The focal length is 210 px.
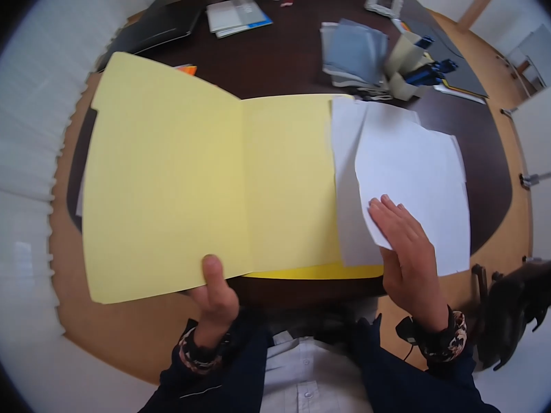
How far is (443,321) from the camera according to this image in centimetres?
18.8

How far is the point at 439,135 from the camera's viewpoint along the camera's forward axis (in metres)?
0.33

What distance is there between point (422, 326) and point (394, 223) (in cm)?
16.4

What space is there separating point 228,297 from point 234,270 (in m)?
0.07

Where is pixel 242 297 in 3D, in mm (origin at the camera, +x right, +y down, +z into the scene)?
(-75, 198, 432)

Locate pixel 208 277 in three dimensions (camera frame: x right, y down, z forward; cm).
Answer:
(-7.9, 8.2, 22.8)

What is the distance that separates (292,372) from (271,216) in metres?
0.28

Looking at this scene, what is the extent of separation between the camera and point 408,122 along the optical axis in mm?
327

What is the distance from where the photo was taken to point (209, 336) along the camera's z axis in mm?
254

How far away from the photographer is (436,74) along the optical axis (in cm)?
21.5

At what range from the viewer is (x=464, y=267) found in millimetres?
291

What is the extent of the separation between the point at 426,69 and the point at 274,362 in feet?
1.88

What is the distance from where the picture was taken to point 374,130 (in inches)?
12.46

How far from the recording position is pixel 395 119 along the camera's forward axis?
32.7 cm

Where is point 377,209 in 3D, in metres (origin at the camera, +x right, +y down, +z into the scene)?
(0.123, 0.004, 0.237)

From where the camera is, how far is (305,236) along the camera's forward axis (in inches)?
12.61
